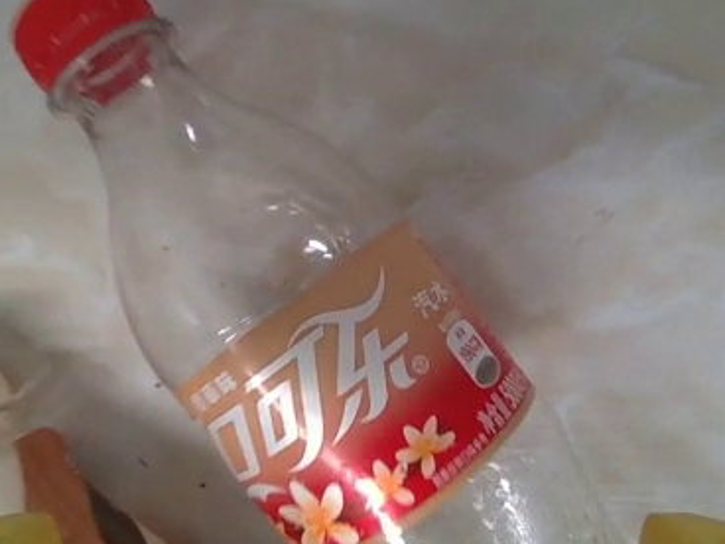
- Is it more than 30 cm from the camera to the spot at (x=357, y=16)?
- No.
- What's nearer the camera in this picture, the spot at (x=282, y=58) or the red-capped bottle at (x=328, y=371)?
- Of the red-capped bottle at (x=328, y=371) and the spot at (x=282, y=58), the one nearer the lens is the red-capped bottle at (x=328, y=371).
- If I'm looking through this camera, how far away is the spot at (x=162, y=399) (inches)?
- The range from the camera to the spot at (x=162, y=399) is 8.0 in.
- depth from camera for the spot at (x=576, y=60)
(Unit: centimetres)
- The camera sees the spot at (x=576, y=60) at a depth of 19.1 cm.
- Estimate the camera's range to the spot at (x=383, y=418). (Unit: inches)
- The camera is separated from the spot at (x=383, y=418) by 5.4 in.
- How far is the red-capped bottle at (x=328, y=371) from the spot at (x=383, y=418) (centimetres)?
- The direct distance between the red-capped bottle at (x=328, y=371) and the spot at (x=383, y=418) works out to 1.3 cm.
